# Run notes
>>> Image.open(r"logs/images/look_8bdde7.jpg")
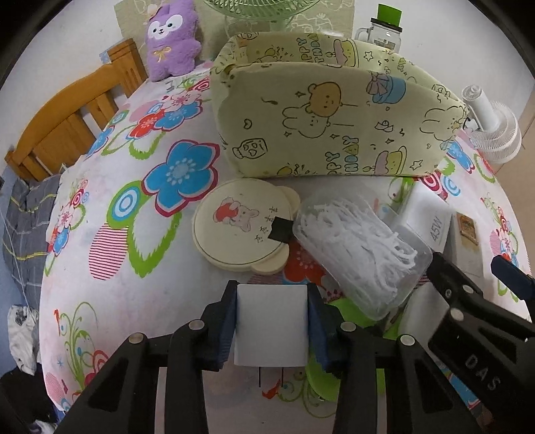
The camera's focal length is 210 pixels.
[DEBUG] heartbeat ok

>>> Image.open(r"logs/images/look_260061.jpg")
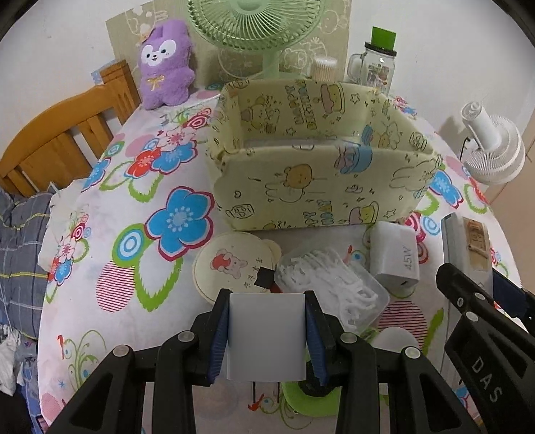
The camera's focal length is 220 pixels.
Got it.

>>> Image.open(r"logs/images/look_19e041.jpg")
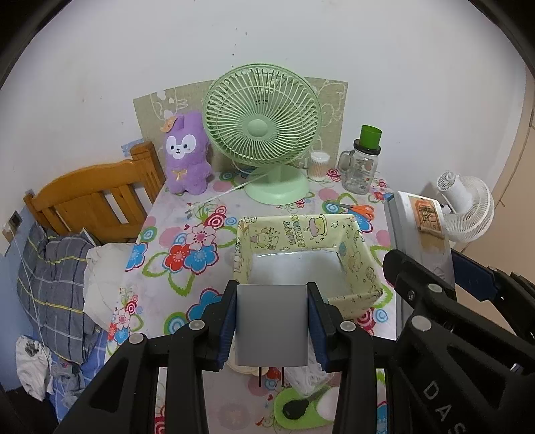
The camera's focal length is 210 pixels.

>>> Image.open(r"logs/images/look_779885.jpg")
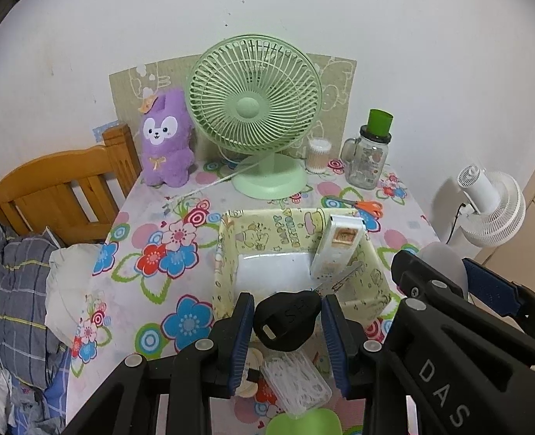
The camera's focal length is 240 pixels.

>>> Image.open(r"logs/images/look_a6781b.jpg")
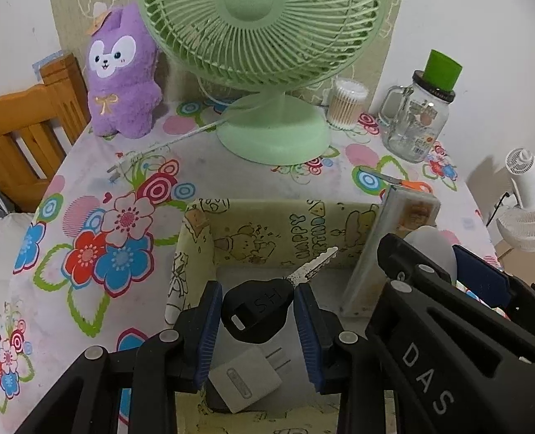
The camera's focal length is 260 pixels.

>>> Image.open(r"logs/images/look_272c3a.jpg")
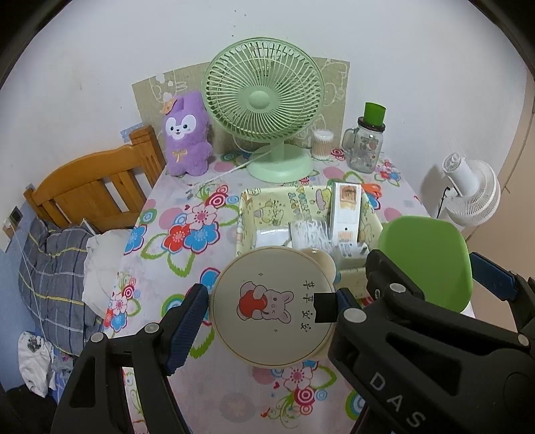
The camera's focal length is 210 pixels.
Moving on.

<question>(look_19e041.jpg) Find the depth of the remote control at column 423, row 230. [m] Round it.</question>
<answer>roughly 0.10 metres</answer>
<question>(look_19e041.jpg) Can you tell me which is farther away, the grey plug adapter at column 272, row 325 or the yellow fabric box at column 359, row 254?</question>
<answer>the yellow fabric box</answer>
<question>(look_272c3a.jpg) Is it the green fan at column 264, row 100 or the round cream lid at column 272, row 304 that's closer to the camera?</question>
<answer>the round cream lid</answer>
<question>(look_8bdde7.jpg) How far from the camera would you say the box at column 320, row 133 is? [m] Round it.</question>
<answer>roughly 0.12 metres</answer>
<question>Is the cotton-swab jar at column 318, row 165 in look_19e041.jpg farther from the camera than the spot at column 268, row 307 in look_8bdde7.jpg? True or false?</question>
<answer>true</answer>
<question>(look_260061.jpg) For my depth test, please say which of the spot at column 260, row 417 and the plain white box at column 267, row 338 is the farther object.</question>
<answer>the spot at column 260, row 417</answer>
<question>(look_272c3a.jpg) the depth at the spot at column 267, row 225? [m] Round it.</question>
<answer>roughly 0.35 metres</answer>
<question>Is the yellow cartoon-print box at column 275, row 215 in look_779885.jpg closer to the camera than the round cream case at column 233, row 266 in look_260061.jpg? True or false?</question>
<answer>false</answer>
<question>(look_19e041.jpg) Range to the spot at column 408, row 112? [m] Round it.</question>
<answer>roughly 0.46 metres</answer>
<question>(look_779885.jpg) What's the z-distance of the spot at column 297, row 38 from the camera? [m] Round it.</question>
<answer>roughly 0.42 metres</answer>
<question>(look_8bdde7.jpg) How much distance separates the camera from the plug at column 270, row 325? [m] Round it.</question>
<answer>roughly 0.10 metres</answer>
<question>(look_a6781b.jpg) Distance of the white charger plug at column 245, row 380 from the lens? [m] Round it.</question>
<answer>roughly 0.16 metres</answer>
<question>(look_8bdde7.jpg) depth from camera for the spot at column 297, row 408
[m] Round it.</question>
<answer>roughly 0.09 metres</answer>
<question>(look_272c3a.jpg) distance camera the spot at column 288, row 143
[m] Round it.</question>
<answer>roughly 0.55 metres</answer>
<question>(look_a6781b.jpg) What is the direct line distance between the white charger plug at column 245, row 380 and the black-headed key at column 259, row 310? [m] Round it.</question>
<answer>roughly 0.09 metres</answer>
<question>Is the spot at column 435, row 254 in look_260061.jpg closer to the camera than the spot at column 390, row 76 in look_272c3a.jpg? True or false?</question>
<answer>true</answer>
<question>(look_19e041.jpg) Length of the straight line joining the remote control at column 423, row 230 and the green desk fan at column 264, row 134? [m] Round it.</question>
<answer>roughly 0.30 metres</answer>
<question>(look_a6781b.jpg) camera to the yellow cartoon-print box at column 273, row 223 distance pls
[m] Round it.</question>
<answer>roughly 0.18 metres</answer>
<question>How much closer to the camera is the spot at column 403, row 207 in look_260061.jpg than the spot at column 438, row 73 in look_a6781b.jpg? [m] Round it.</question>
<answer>0.06 metres</answer>
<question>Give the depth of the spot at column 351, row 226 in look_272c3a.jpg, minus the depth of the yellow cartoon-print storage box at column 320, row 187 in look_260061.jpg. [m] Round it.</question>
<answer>0.14 metres</answer>
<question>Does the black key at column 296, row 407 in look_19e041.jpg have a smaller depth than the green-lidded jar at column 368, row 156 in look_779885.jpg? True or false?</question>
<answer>true</answer>
